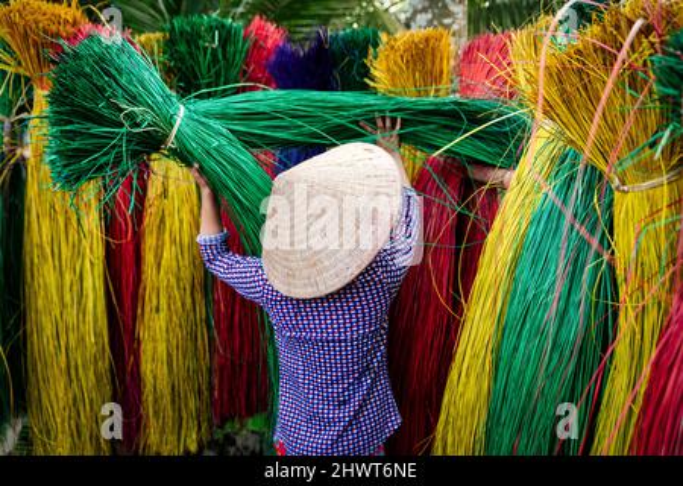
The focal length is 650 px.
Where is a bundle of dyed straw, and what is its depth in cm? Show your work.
Location: (226, 126)
Edges: (49, 117), (522, 135)
Span in the image = sqrt((522 - 49)^2 + (135 - 117)^2) = 473 px
True span: about 128.7 cm
Distance from the camera = focal length * true span / span in the image = 650 * 128.7 / 473 = 176.9 cm
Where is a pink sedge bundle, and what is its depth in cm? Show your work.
Location: (425, 313)
Edges: (410, 453), (446, 161)
Span in the image = sqrt((446 - 410)^2 + (453 - 161)^2) = 294 px
True span: about 88.0 cm
Distance from the camera = focal length * true span / span in the image = 650 * 88.0 / 294 = 194.6 cm
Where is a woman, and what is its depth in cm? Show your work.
Location: (330, 292)
Edges: (327, 453), (333, 149)
Span in the image = sqrt((333 - 327)^2 + (453 - 149)^2) = 304 px
True span: about 77.4 cm
Distance from the camera = focal length * true span / span in the image = 650 * 77.4 / 304 = 165.5 cm
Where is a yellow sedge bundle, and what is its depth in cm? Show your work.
Location: (491, 306)
Edges: (448, 454), (542, 129)
Span in the image = sqrt((542 - 448)^2 + (454 - 129)^2) = 338 px
True span: about 82.0 cm
Distance from the camera = focal length * true span / span in the image = 650 * 82.0 / 338 = 157.7 cm
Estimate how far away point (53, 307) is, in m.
2.141
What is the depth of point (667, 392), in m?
1.214
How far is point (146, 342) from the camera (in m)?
2.192
